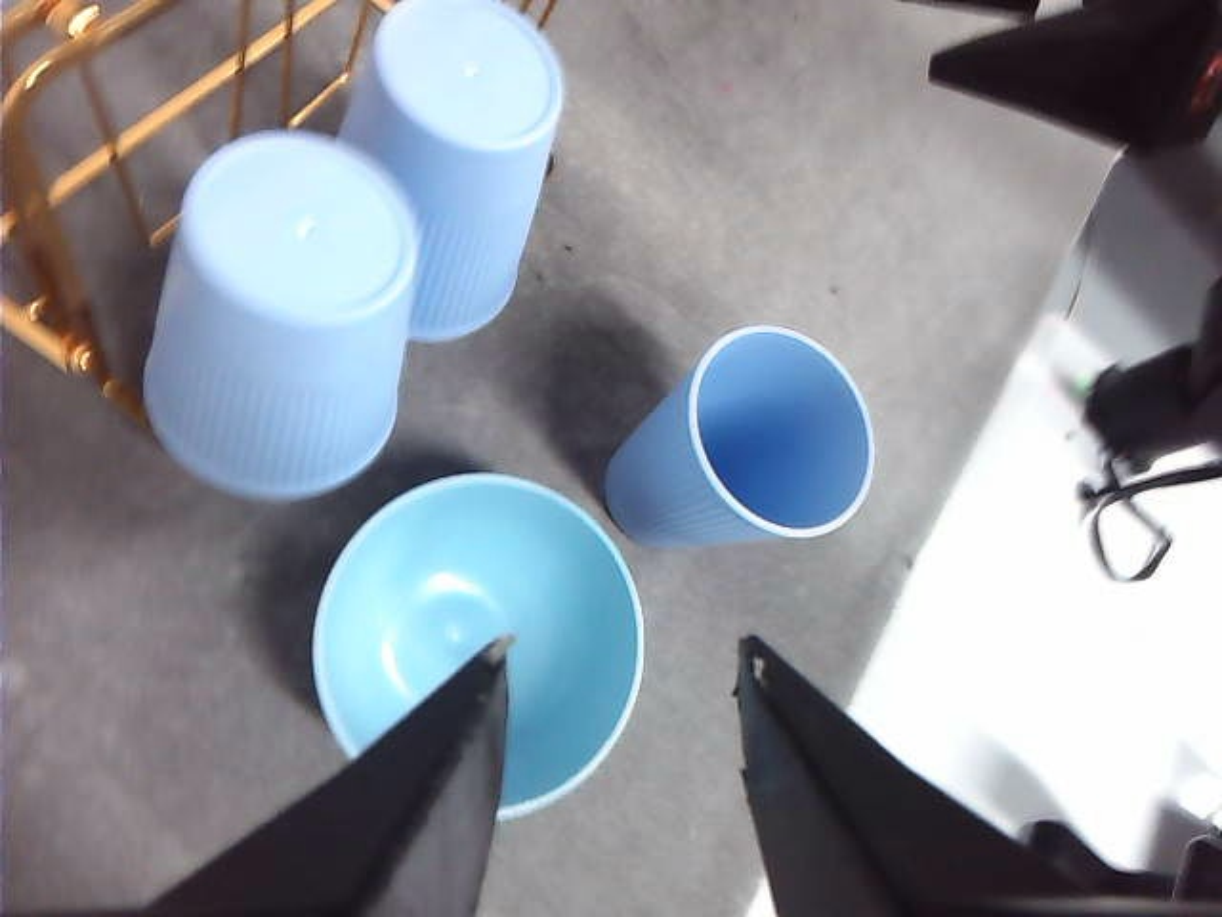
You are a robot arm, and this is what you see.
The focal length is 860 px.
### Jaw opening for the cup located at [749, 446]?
approximately 4.3 inches

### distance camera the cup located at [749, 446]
approximately 15.5 inches

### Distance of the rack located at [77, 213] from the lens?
approximately 13.7 inches

